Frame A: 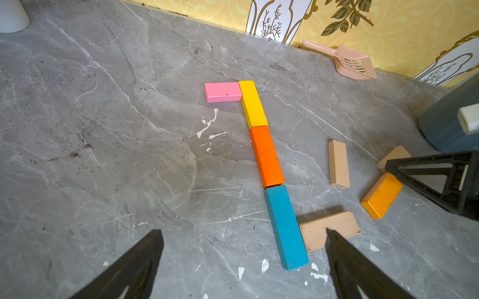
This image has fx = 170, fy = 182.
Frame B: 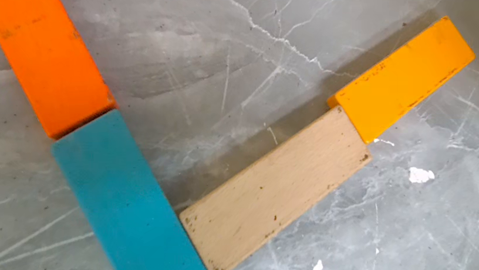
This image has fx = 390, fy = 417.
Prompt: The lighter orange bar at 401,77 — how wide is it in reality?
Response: approximately 2.8cm

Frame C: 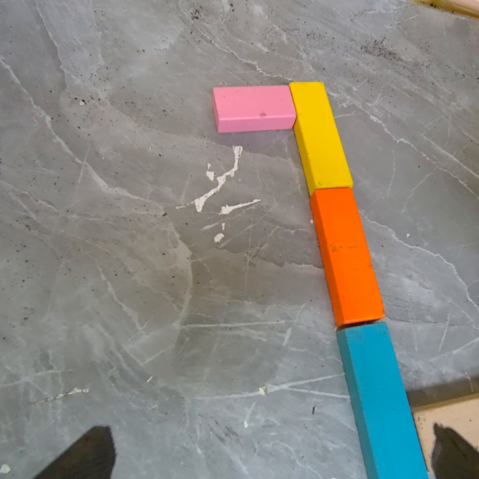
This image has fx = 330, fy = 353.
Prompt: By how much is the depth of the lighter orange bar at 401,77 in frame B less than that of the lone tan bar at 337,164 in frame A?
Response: 6.6cm

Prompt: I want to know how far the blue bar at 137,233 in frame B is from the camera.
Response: approximately 16.0cm

